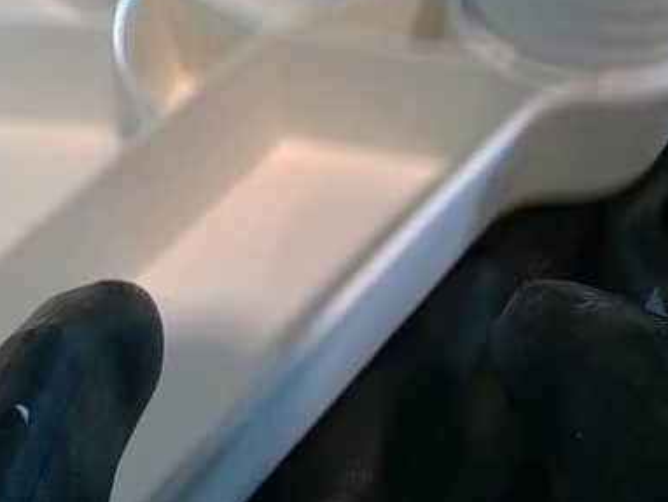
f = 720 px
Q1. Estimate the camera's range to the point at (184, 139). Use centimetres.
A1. About 15 cm from the camera.

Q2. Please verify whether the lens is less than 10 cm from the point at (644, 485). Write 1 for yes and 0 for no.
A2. 1

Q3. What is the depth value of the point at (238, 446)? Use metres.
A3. Depth: 0.11 m.

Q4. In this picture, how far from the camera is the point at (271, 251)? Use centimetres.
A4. The depth is 14 cm.

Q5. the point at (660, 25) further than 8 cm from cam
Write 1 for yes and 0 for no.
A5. 1

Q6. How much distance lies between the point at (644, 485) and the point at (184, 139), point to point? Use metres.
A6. About 0.11 m.

